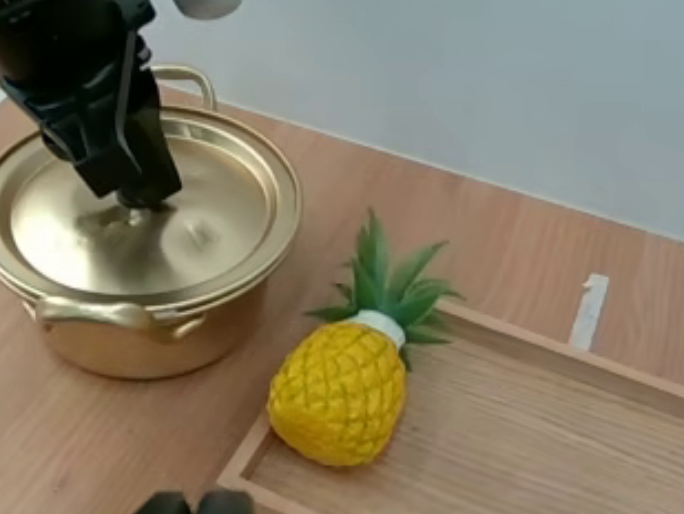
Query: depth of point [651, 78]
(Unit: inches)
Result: around 20.1 inches
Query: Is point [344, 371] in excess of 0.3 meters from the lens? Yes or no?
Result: yes
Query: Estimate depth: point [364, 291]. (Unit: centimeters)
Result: around 42.6 centimeters
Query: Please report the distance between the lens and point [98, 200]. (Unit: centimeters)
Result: around 43.8 centimeters
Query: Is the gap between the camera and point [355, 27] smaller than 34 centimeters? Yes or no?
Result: no
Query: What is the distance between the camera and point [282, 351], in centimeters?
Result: around 47.1 centimeters
